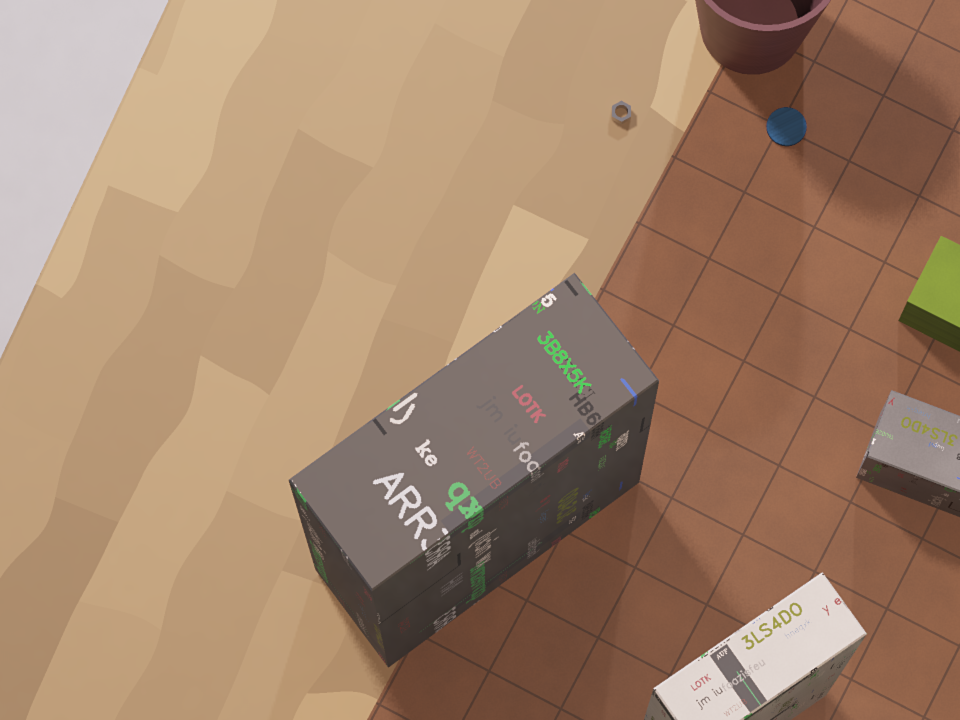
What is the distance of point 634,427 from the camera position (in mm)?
1443

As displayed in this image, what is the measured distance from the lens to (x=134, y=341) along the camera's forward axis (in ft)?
5.273

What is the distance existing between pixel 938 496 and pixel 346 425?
0.946 ft

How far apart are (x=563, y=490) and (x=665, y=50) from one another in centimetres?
28.6

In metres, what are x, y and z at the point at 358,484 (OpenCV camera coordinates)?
(-0.051, 0.052, 1.374)

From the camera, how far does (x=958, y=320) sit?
1567 millimetres

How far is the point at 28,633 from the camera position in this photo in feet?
5.157

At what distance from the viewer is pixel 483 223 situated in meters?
1.621

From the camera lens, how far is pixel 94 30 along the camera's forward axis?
2.586m

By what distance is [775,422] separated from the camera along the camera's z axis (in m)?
1.593

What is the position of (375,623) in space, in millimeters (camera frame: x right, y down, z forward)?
(-47, 118, 1458)

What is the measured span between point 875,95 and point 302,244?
29.6 centimetres

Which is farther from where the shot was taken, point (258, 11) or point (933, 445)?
point (258, 11)

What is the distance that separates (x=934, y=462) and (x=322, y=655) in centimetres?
30.6

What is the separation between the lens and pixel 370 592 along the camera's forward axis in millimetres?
1373

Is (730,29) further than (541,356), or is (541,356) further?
(730,29)
